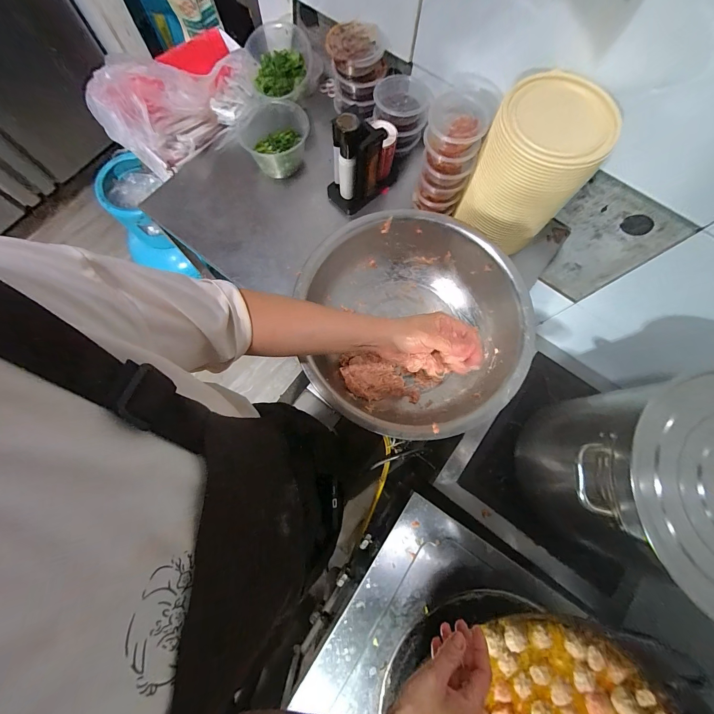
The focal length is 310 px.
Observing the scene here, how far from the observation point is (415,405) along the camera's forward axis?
0.55 m

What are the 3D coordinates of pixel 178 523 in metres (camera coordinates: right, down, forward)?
(-0.120, 0.112, 0.208)

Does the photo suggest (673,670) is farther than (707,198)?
No

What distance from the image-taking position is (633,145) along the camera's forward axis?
1.615ft

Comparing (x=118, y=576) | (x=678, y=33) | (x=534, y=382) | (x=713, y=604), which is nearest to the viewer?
(x=118, y=576)

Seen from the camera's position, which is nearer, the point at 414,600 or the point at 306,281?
the point at 306,281

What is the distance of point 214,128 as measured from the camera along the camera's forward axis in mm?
695

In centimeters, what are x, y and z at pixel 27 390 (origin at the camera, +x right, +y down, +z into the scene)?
(-16.8, 1.7, 15.8)

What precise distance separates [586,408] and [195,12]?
1910mm

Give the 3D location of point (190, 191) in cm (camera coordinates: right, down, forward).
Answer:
(-36.1, -36.0, 67.4)

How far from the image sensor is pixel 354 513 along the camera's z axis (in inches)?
47.51

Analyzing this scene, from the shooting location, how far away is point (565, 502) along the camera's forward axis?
2.511 ft

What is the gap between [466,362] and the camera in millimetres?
361

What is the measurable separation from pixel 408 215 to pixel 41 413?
528 mm

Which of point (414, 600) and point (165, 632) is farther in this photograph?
point (414, 600)

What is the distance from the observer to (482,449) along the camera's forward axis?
2.901ft

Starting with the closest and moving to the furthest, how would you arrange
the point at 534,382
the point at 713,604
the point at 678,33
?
1. the point at 678,33
2. the point at 713,604
3. the point at 534,382

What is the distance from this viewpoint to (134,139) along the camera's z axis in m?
0.65

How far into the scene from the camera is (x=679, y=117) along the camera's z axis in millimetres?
447

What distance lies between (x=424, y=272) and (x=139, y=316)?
1.634ft

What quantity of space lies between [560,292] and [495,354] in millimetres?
424

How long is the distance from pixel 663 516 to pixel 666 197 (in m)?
0.55

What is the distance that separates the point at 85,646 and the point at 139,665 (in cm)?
3.6
